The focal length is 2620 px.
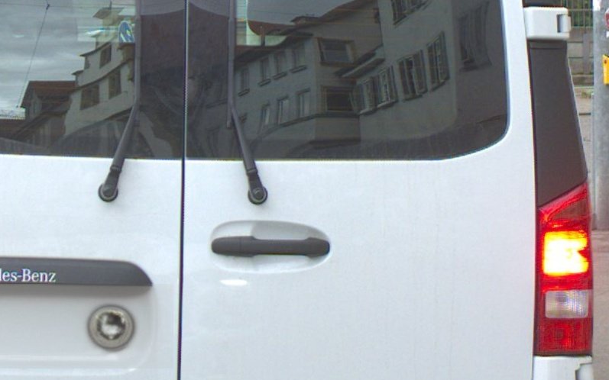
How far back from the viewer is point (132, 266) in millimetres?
5443

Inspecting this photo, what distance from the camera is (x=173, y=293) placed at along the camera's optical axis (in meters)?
5.41

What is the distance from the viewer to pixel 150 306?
17.9ft

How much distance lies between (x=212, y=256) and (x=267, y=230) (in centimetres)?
13

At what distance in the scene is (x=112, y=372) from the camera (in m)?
5.44

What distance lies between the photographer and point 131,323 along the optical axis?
543cm

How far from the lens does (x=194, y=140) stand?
5.45 m

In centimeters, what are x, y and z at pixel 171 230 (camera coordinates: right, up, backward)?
(-28, -8, -544)

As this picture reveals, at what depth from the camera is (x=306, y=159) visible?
5.41m

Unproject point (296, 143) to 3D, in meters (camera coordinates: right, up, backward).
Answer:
(-0.02, 0.10, -5.61)

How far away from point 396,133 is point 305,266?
35 cm

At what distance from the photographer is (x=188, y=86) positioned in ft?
18.0

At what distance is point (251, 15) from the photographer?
542 cm

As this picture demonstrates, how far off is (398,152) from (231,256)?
1.40 feet

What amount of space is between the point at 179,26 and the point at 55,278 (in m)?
0.59

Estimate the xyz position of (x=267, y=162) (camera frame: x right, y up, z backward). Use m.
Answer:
(-0.08, 0.06, -5.45)

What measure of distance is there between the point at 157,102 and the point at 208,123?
117mm

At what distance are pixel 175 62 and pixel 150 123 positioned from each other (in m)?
0.14
